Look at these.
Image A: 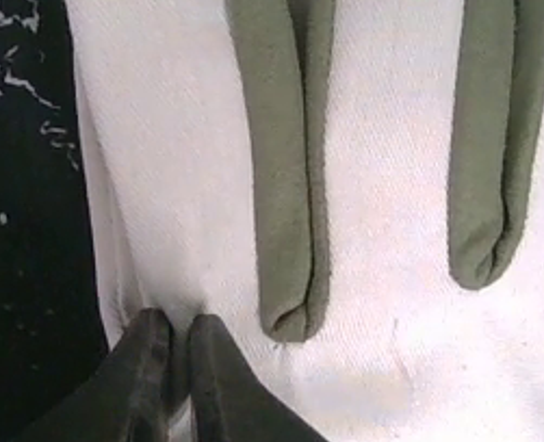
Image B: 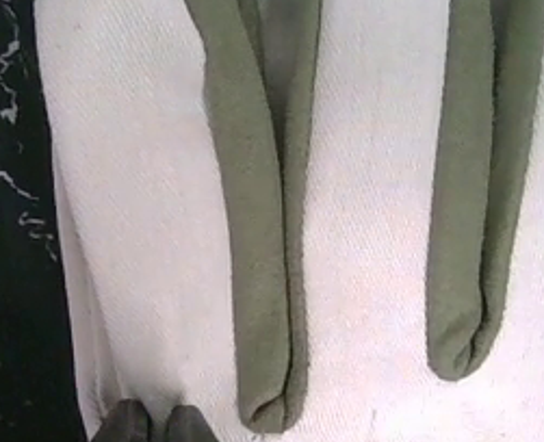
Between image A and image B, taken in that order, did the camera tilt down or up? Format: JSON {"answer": "up"}
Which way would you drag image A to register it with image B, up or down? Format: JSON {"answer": "down"}
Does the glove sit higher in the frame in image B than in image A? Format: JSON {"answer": "no"}
